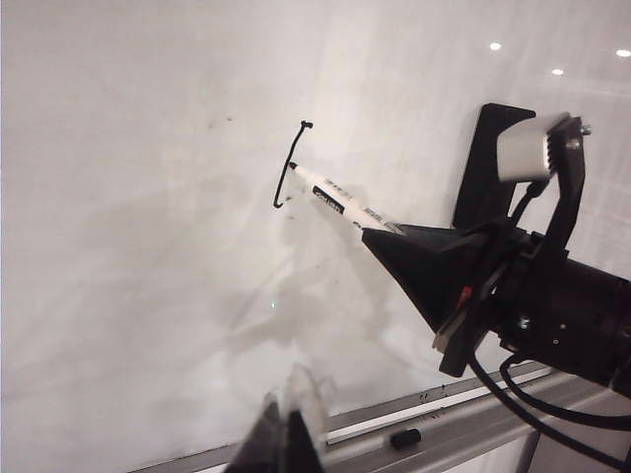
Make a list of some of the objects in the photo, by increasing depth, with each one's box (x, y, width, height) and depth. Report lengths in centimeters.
1. whiteboard: [2, 0, 629, 473]; 30.6 cm
2. black marker cap: [389, 429, 32, 21]; 48.7 cm

